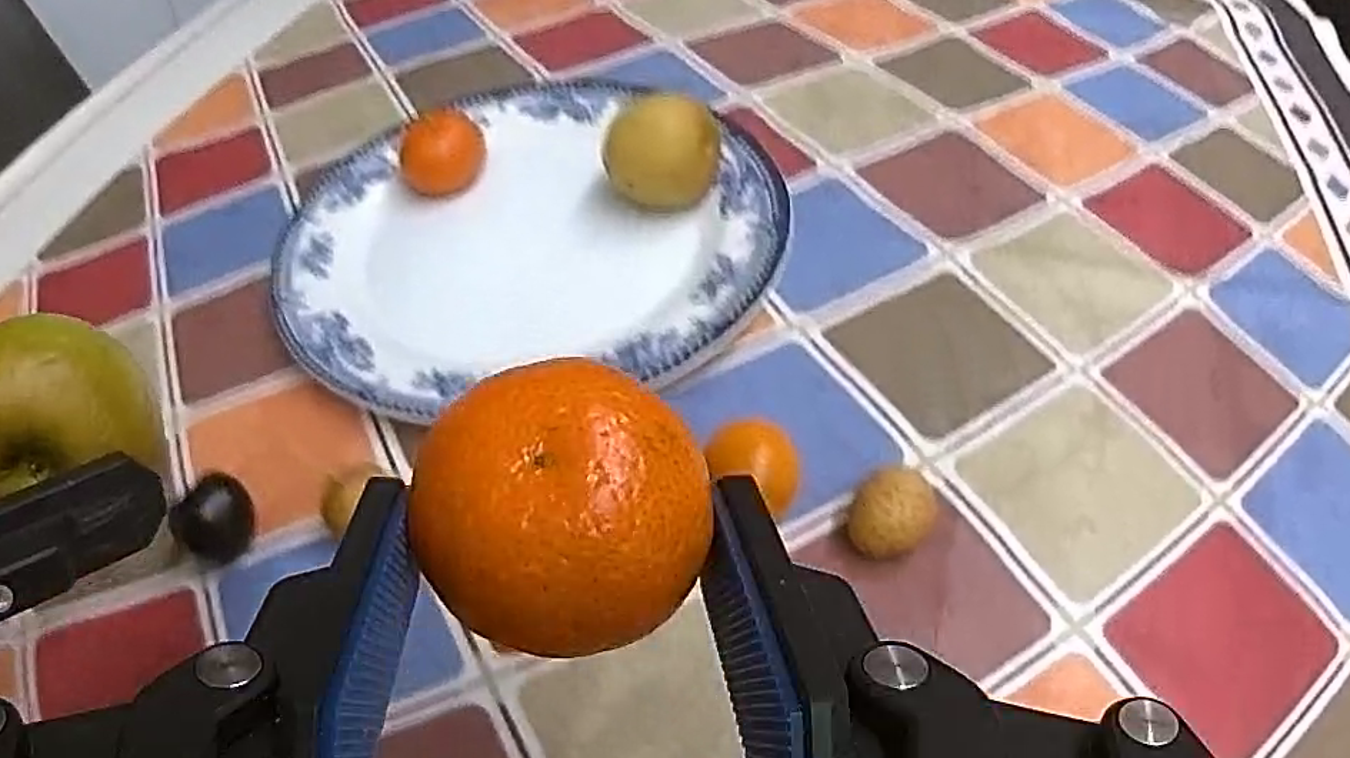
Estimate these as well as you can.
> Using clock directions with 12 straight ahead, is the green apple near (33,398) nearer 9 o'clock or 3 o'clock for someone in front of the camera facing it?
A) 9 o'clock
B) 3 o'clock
B)
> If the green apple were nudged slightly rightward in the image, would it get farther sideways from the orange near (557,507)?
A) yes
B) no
B)
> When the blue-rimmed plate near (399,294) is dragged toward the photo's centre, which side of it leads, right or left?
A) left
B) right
B)
